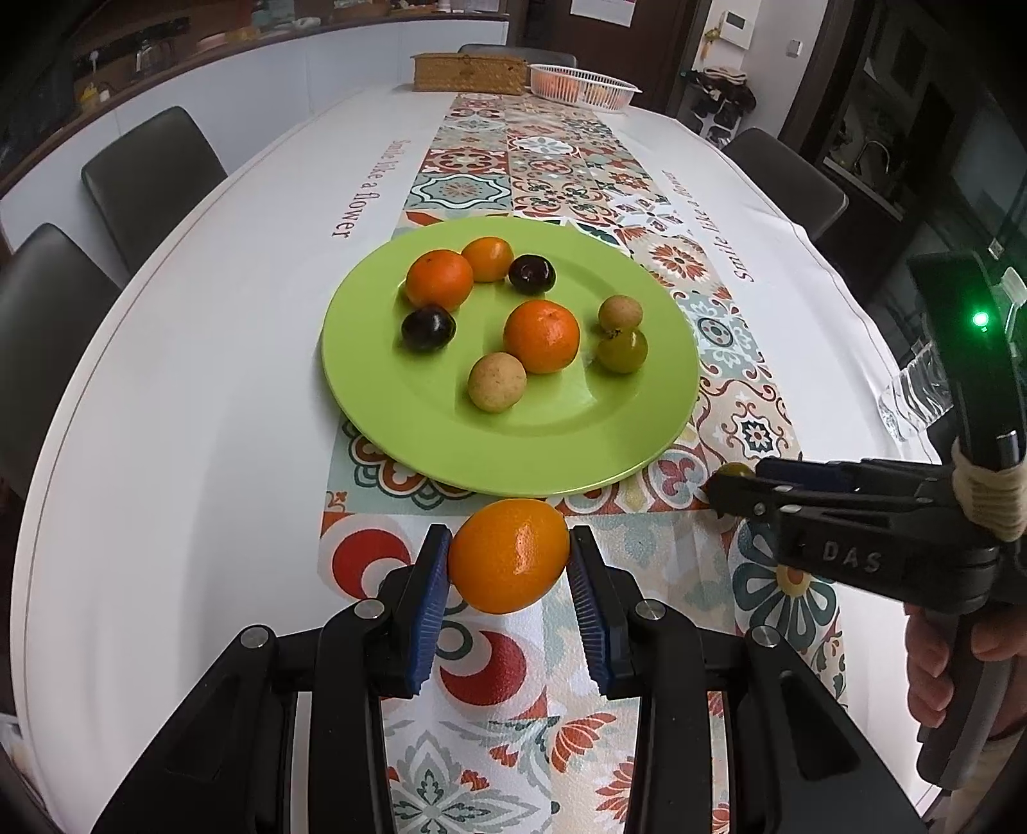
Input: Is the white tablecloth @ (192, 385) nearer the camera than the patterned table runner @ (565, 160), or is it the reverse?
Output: The white tablecloth
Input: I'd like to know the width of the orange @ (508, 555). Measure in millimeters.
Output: 38 millimeters
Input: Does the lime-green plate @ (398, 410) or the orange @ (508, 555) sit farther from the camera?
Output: The lime-green plate
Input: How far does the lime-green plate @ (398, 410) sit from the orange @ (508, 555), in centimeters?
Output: 10.4 centimeters
